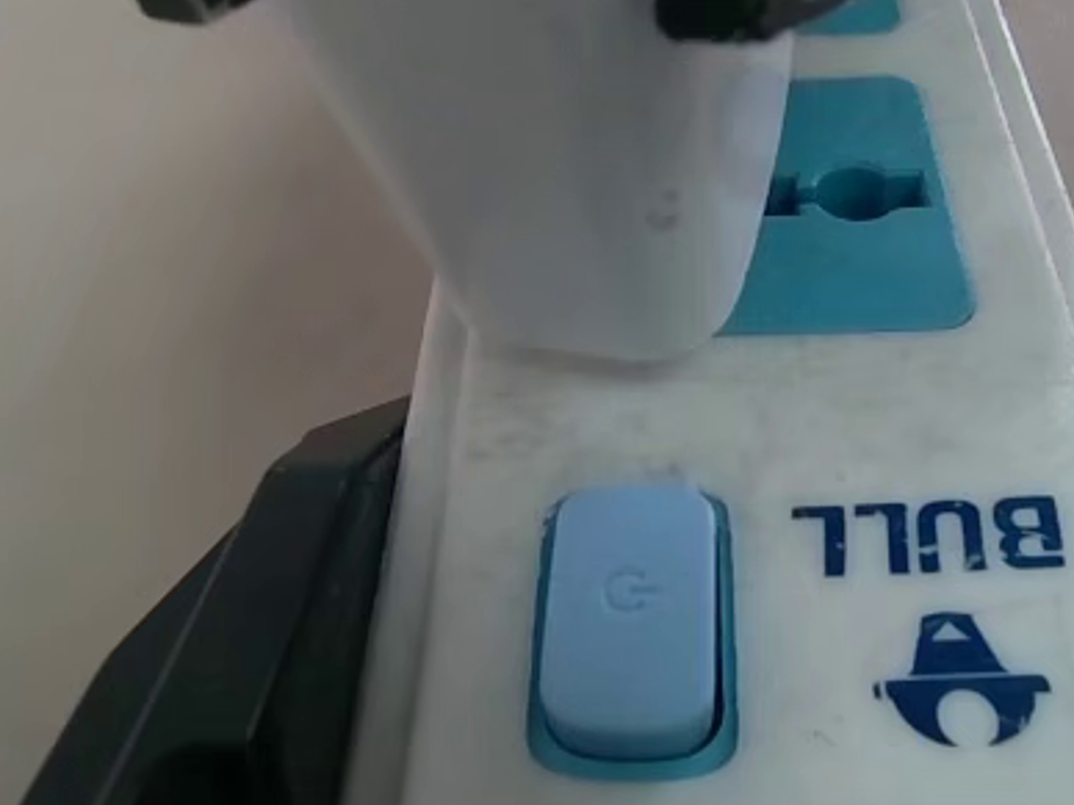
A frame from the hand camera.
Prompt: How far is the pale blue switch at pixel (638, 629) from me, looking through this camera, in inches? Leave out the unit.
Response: 2.8

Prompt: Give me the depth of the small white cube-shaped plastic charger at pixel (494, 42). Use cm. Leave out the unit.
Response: 5.5

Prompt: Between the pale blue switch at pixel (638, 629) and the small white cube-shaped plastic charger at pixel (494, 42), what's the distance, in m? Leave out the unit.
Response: 0.039

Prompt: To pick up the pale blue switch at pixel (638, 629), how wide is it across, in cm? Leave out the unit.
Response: 1.2

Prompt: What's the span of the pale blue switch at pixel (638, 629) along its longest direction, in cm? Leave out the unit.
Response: 1.9

